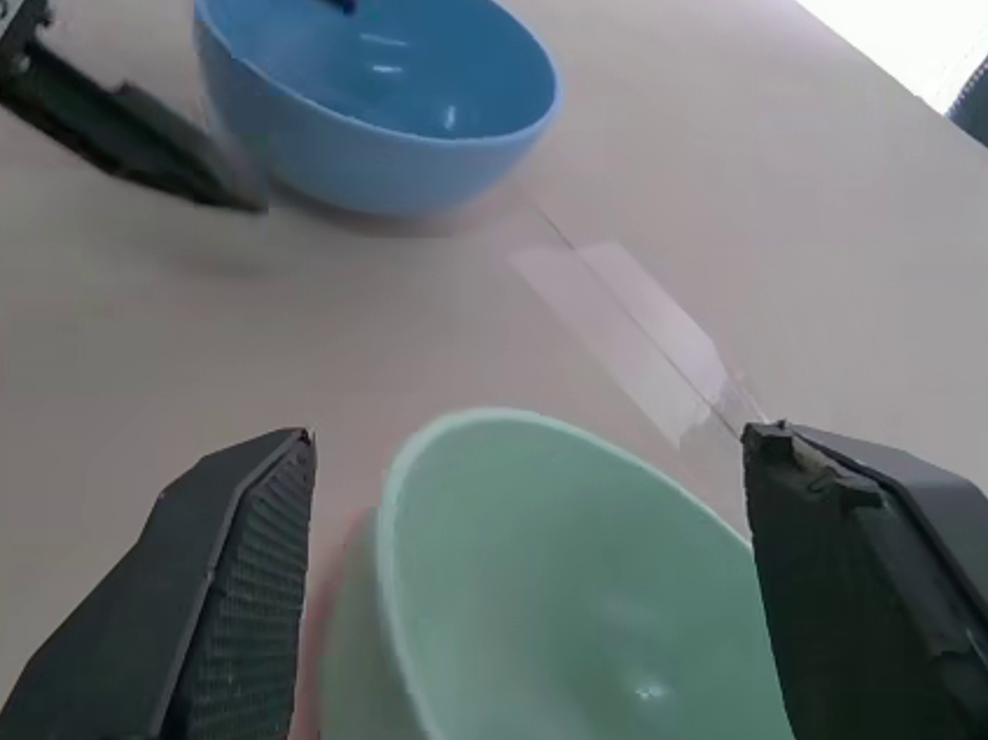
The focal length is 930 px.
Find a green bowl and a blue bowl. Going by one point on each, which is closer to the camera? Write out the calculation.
Green bowl: at (585, 671), depth ≈ 22.4 cm
Blue bowl: at (379, 75), depth ≈ 36.8 cm
Depths: 22.4 < 36.8
Closer: green bowl
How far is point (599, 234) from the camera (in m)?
0.402
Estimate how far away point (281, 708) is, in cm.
8.2
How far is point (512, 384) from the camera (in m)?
0.315
